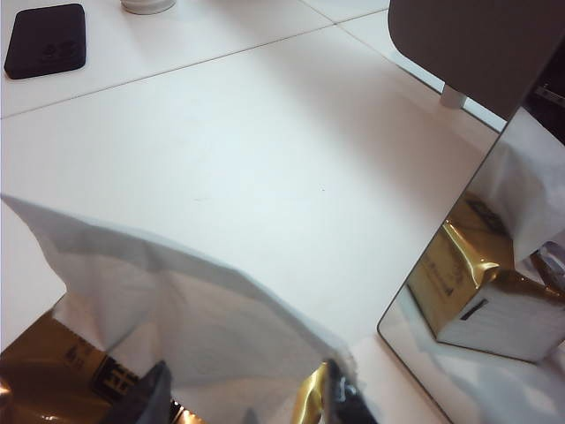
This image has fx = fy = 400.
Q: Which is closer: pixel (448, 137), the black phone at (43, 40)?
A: Pixel (448, 137).
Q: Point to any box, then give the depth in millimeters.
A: (36, 371), 165 mm
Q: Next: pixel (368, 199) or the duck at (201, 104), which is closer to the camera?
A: Not visible.
